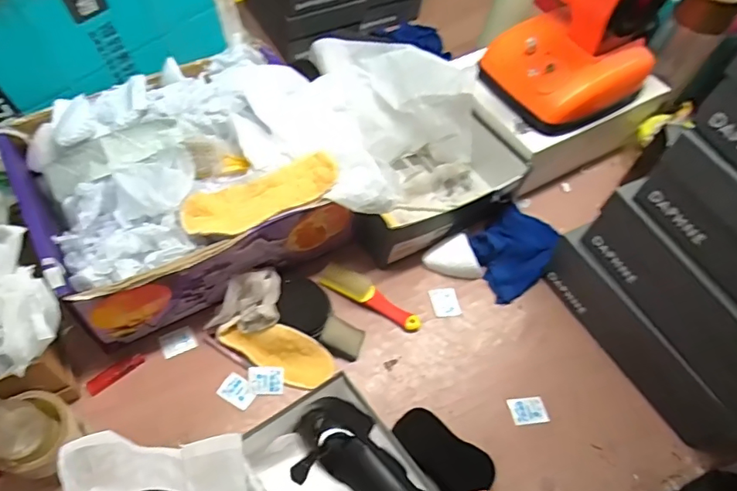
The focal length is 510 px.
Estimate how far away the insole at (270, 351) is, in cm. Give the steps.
Opposite edges: (233, 320), (328, 379)
True span parallel to the image plane ≈ 15.0 cm
Span in the image = sqrt((328 - 233)^2 + (379 - 320)^2) = 112 px
Depth = focal length * true span / span in the image = 510 * 15.0 / 112 = 68.3 cm
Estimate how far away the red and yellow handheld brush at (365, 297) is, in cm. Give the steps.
Opposite edges: (320, 271), (421, 326)
True span parallel to the image plane ≈ 16.4 cm
Span in the image = sqrt((421 - 320)^2 + (326 - 271)^2) = 115 px
Depth = focal length * true span / span in the image = 510 * 16.4 / 115 = 72.7 cm
